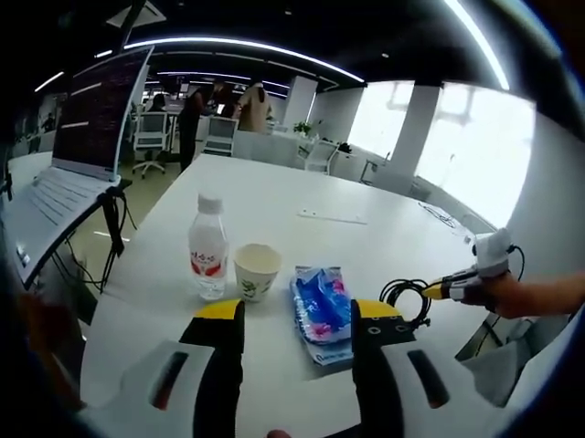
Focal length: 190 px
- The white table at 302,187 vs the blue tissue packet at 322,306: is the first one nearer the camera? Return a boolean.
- false
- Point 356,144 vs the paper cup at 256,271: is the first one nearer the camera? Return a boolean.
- false
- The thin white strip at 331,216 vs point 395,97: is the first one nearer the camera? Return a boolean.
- true
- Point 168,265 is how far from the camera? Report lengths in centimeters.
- 29.7 centimeters
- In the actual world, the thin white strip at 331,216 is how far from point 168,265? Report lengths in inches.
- 21.4 inches
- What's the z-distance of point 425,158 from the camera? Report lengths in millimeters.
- 2486 millimeters
